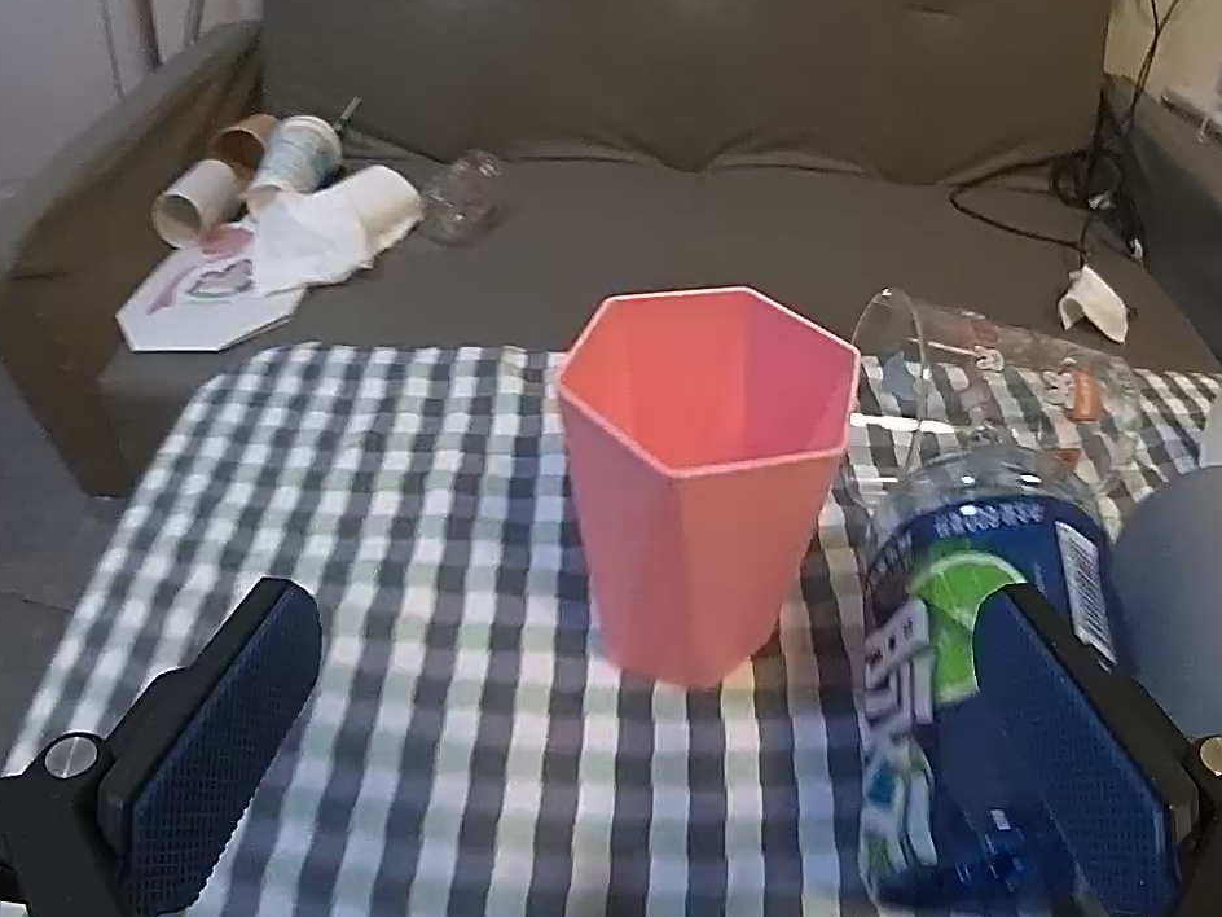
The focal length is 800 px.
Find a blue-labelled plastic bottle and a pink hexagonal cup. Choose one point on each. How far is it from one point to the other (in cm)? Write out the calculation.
Blue-labelled plastic bottle: pixel (930, 684), depth ≈ 15.3 cm
Pink hexagonal cup: pixel (704, 478), depth ≈ 14.9 cm
Gap in the image plane ≈ 6.8 cm
Depth gap = 15.3 - 14.9 = 0.4 cm
Straight-line distance = sqrt(gap in the image plane^2 + depth gap^2) = sqrt(6.8^2 + 0.4^2) = 6.8 cm
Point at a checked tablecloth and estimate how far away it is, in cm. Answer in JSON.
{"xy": [443, 900], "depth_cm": 15.4}
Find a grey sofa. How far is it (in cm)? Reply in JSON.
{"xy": [676, 57], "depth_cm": 94.3}
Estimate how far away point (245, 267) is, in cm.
75.7
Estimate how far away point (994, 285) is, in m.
0.80
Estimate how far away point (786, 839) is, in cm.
17.3
